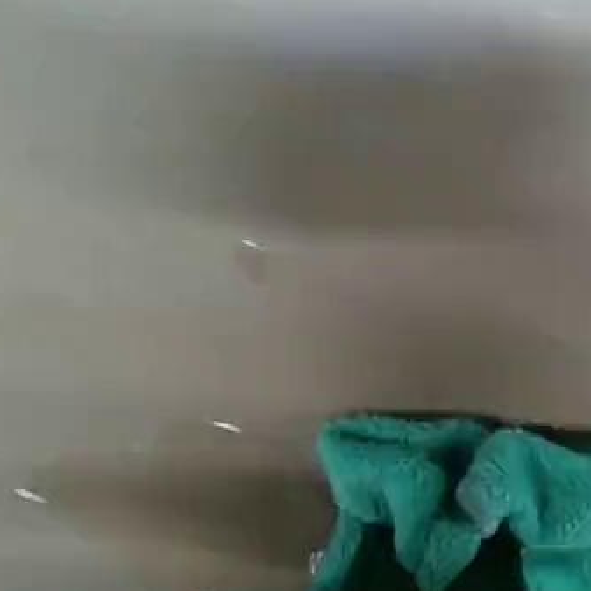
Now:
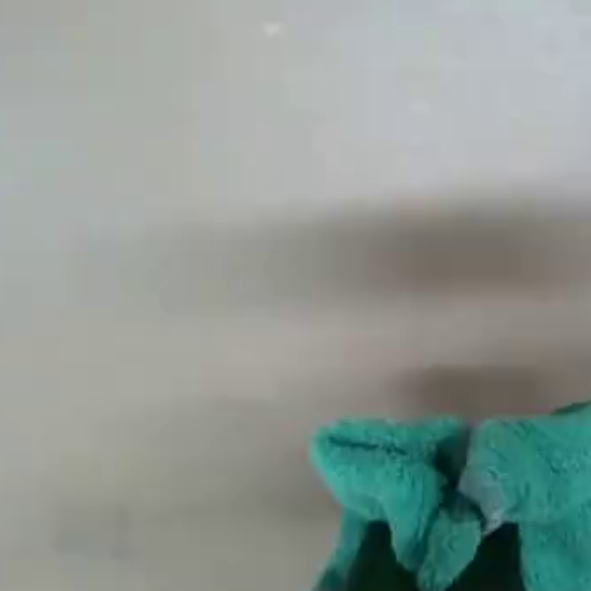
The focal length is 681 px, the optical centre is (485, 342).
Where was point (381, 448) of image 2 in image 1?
moved
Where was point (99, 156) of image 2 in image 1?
out of view
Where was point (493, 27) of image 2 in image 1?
out of view
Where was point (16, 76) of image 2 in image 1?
out of view
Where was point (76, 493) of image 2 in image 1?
out of view
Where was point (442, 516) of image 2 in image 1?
moved
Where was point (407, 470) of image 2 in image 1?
moved
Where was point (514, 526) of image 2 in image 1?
moved
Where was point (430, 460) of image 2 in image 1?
moved
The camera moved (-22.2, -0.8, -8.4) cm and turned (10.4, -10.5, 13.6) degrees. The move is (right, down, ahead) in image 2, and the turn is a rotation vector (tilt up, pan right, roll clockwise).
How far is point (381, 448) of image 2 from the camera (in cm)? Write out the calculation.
In image 1: it moved, so can't triangulate
Depth by eye: about 14.6 cm
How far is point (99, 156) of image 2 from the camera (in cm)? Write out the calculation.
In image 1: out of view, so can't triangulate
Depth by eye: about 22.3 cm
